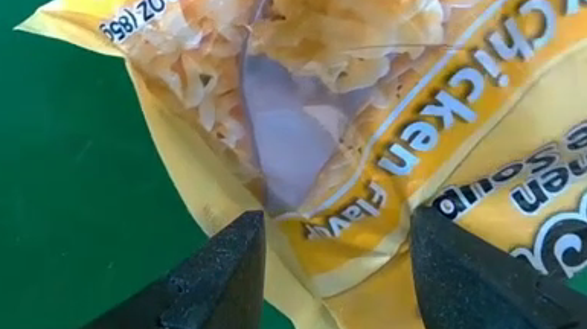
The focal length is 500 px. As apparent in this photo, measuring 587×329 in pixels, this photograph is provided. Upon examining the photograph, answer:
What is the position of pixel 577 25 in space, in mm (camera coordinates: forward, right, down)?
(100, 58, -29)

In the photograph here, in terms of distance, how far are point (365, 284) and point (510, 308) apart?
4.1cm

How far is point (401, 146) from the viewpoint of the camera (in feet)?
0.327

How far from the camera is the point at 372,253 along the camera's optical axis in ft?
0.338

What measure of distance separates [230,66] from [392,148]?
0.037 meters

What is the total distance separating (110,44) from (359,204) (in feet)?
0.193

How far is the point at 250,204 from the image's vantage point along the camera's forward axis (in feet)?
0.339

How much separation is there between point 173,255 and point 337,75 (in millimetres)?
62

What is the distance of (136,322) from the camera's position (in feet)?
0.202

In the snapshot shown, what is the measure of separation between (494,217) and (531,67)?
0.031 meters

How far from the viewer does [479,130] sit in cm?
10.0

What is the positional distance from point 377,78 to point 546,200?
4.3cm

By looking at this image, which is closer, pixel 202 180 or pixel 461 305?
pixel 461 305

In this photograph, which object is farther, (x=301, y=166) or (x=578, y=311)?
(x=301, y=166)

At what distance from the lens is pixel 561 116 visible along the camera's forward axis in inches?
3.99

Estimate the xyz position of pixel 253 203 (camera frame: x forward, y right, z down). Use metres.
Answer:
(0.103, -0.008, 0.008)

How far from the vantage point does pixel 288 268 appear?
105mm

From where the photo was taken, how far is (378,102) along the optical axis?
3.92 inches

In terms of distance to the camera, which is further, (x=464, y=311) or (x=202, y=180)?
(x=202, y=180)

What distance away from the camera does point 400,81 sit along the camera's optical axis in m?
0.099

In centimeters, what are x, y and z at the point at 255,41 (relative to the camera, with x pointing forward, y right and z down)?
(9.9, -0.8, -2.5)
